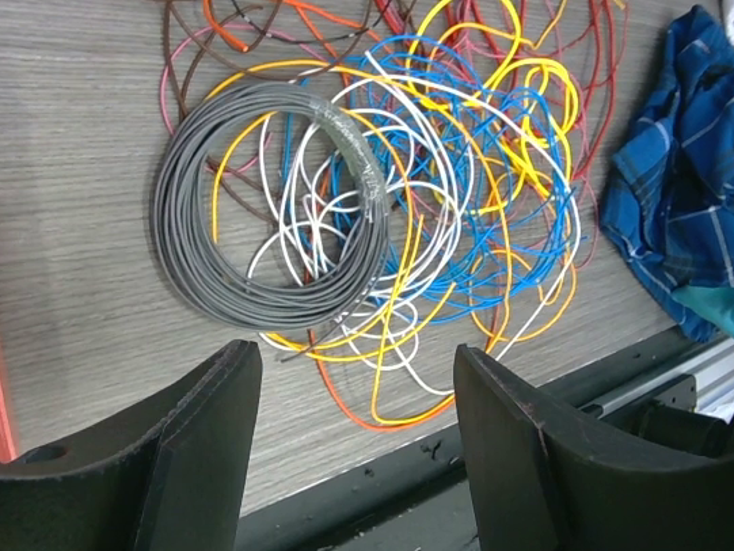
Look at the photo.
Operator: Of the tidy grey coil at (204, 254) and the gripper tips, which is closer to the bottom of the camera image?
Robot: The gripper tips
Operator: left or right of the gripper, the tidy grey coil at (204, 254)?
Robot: Left
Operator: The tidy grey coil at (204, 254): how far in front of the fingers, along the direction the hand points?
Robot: About 8.8 centimeters
